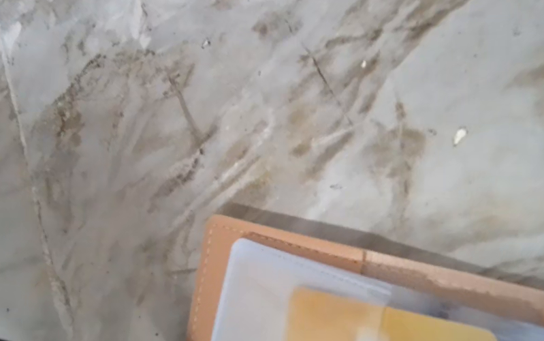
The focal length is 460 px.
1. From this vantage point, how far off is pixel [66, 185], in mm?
221 millimetres or so.
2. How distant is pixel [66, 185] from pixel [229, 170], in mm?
Approximately 98 millimetres.
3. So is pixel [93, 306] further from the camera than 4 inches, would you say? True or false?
True.
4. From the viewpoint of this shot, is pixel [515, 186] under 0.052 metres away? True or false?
False.
